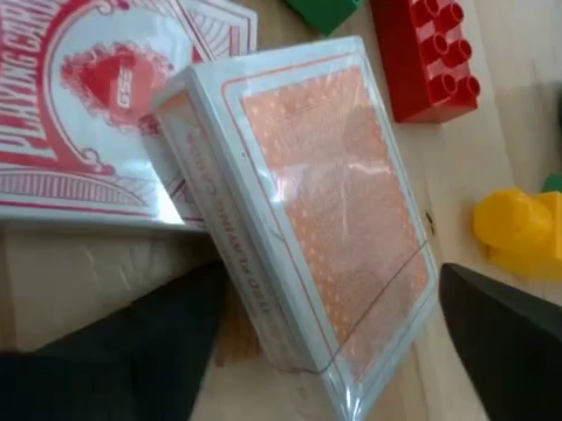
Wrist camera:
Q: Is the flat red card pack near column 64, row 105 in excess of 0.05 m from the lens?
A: Yep.
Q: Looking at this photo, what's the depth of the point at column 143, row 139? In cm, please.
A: The camera is 8.5 cm from the point at column 143, row 139.
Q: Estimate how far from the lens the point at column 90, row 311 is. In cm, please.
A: About 9.3 cm from the camera.
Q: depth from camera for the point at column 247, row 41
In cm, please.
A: It's 10.3 cm away.
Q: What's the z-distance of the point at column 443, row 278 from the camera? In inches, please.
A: It's roughly 4.1 in from the lens.
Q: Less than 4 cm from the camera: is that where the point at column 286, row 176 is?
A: Nope.
